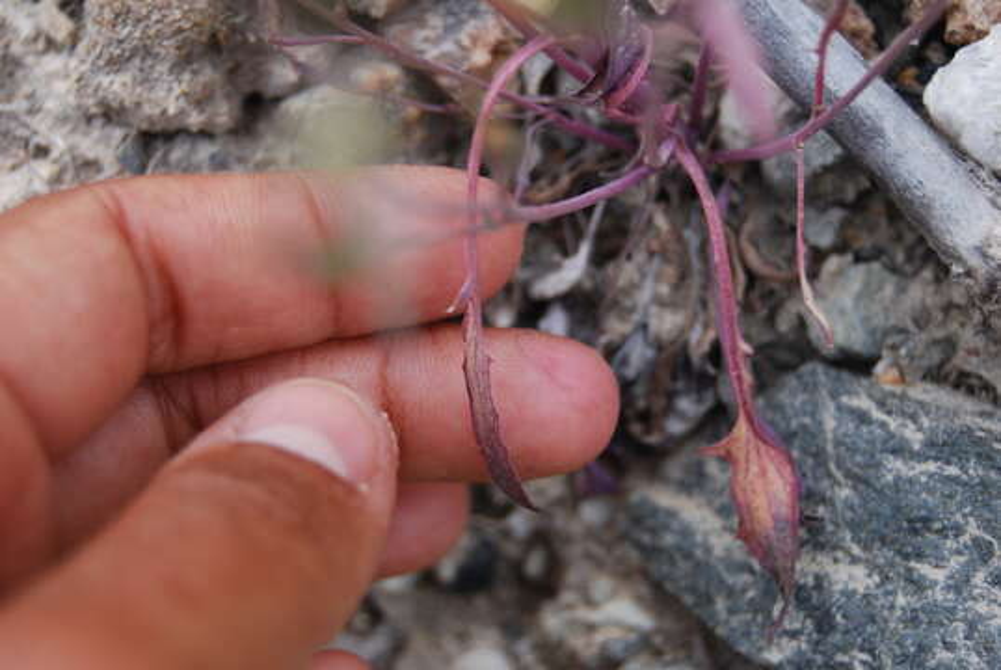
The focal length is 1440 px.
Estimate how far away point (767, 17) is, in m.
0.16
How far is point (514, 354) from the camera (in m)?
0.18
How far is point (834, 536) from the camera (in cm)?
17.5
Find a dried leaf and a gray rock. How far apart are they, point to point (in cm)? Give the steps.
Dried leaf: pixel (765, 499), depth ~ 16.8 cm
Gray rock: pixel (858, 306), depth ~ 18.2 cm
Difference in the image plane ~ 2.7 cm
Depth difference = 18.2 - 16.8 = 1.4 cm
Total distance = sqrt(difference in the image plane**2 + depth difference**2) = sqrt(2.7**2 + 1.4**2) = 3.0 cm
